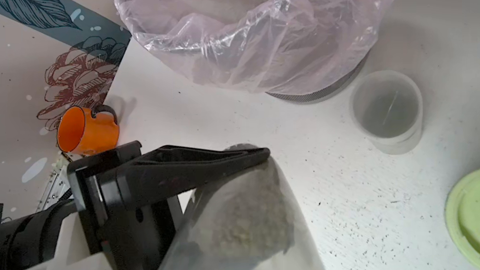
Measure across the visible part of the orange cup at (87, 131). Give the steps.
Real span: about 11.8 cm
Edges: (58, 127), (119, 137)
Span in the image = sqrt((119 - 58)^2 + (137 - 127)^2) = 62 px
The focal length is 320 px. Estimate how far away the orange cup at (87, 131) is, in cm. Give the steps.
Depth = focal length * real span / span in the image = 320 * 11.8 / 62 = 60.9 cm
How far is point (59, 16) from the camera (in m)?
0.663
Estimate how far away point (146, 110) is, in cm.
65.4
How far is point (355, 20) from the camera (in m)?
0.259
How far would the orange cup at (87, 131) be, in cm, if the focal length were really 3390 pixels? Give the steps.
Depth = focal length * real span / span in the image = 3390 * 11.8 / 62 = 645.2 cm
